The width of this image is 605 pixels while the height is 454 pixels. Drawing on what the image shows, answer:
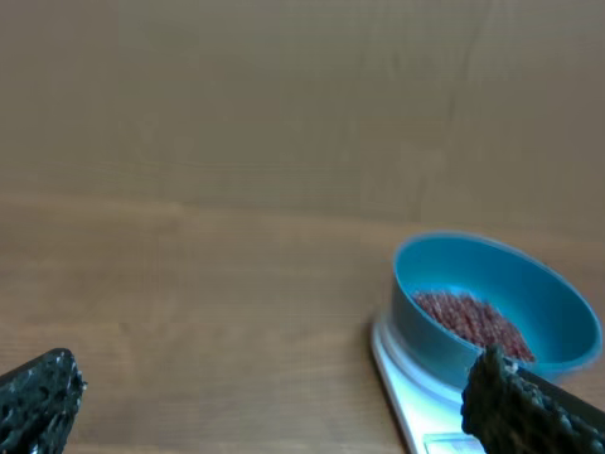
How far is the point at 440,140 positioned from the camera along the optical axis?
23.93 inches

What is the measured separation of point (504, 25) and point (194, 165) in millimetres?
452

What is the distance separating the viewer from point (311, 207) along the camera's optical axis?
0.634 metres

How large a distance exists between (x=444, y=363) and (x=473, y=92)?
1.334ft

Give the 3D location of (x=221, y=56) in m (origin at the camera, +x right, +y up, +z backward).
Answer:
(-0.103, 0.215, -0.510)

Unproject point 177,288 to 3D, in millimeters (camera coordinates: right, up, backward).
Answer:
(-139, -67, -445)

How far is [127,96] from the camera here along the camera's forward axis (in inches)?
20.39

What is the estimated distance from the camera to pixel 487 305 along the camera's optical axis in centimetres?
41.8

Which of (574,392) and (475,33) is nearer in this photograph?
(574,392)

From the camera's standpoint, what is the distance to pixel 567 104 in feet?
1.987

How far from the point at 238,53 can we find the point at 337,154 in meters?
0.193

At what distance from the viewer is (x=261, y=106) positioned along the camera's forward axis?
1.800 ft

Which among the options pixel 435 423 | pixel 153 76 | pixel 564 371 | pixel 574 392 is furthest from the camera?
pixel 153 76

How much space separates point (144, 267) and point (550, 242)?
62.9cm

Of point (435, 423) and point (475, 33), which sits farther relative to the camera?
point (475, 33)

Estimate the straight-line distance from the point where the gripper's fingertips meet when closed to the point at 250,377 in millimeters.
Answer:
287

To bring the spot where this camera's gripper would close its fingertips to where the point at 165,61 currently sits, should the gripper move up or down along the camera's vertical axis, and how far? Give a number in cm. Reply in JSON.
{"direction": "up", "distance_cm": 24.2}

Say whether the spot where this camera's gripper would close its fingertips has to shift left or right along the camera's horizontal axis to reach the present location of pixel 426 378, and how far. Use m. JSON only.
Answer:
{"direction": "right", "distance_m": 0.110}

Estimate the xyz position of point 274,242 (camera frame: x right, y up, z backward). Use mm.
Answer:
(-39, -21, -554)

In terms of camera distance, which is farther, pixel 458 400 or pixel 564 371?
pixel 458 400

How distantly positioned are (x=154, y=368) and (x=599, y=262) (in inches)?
26.25

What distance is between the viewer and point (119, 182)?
0.573 m

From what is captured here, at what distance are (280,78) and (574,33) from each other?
0.395 meters

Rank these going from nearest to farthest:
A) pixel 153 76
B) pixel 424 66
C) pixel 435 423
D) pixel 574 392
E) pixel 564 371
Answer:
pixel 564 371 < pixel 435 423 < pixel 574 392 < pixel 153 76 < pixel 424 66

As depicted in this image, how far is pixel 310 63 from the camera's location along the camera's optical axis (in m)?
0.531

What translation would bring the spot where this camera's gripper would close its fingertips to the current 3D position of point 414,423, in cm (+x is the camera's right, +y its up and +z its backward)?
(9.4, -12.1, -23.1)

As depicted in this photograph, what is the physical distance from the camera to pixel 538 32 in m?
0.551
